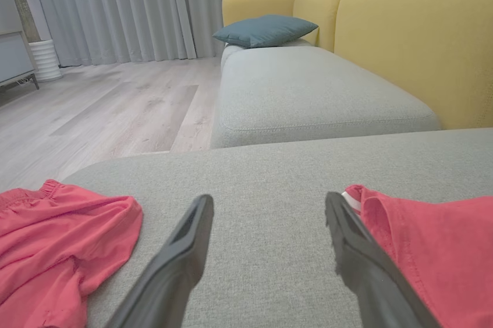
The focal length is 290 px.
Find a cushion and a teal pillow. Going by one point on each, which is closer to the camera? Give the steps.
Cushion: at (271, 323), depth ≈ 21.0 cm
Teal pillow: at (269, 30), depth ≈ 159.8 cm
Depths: 21.0 < 159.8
Closer: cushion
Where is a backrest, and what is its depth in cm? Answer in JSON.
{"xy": [489, 30], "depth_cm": 57.4}
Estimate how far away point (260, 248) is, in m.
0.267
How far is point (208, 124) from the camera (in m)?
1.581
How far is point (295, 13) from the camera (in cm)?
241.5
